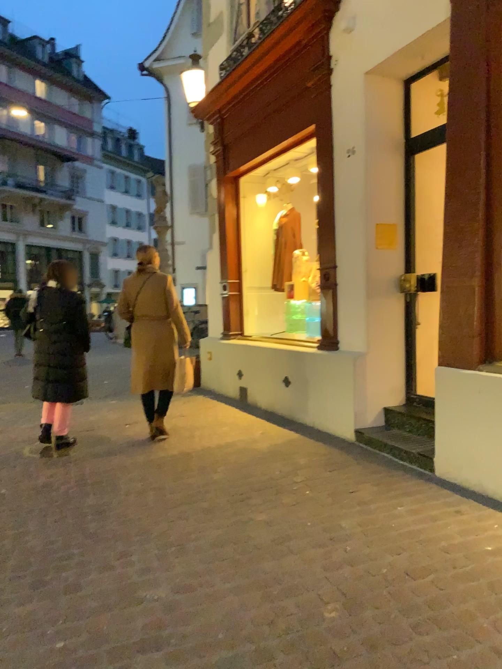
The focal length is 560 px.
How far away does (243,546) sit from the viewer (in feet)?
8.79

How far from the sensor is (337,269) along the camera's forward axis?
4828mm

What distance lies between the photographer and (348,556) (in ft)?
8.23

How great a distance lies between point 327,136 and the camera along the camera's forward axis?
16.1 ft

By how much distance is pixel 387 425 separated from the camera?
14.0 feet

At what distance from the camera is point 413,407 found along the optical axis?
4.48 m

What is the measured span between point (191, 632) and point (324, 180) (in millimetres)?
3920

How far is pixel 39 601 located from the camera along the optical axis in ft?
7.57

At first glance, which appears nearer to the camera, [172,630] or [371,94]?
[172,630]

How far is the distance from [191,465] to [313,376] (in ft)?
4.84

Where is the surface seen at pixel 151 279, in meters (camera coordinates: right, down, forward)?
(-0.85, -0.41, 4.80)

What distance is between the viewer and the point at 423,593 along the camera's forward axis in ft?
7.17

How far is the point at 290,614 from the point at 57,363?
3.23m

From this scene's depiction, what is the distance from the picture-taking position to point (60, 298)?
4.64m

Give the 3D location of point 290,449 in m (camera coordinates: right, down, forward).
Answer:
(0.31, 0.94, 4.29)

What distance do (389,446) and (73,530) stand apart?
2.25 m

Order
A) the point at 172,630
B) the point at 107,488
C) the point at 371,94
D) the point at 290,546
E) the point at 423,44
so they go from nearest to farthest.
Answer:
the point at 172,630
the point at 290,546
the point at 107,488
the point at 423,44
the point at 371,94

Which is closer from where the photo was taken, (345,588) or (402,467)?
(345,588)

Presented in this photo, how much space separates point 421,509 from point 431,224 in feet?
8.32

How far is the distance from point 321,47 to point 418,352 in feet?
9.33

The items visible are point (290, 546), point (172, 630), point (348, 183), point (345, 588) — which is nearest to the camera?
point (172, 630)

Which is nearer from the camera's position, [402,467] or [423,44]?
[402,467]

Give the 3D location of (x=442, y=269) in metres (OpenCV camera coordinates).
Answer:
(1.19, -0.36, 3.44)
